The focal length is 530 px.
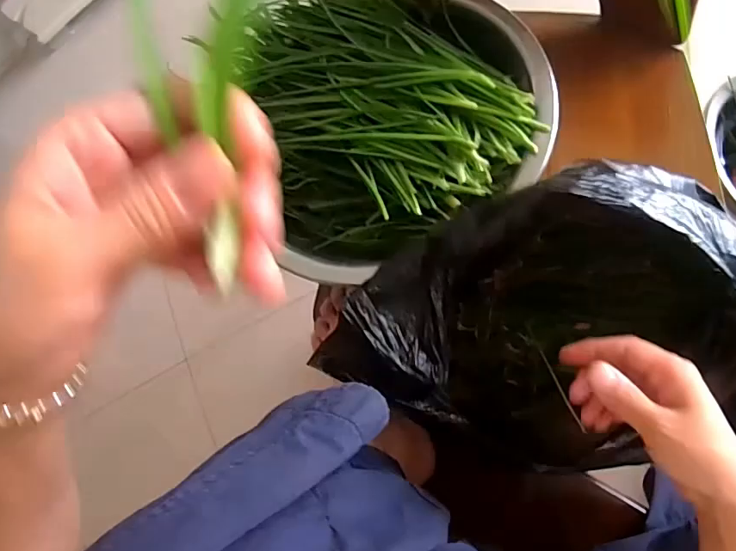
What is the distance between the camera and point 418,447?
1.551ft

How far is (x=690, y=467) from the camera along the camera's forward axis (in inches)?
9.27

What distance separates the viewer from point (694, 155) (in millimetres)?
468

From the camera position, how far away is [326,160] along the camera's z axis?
0.487 metres
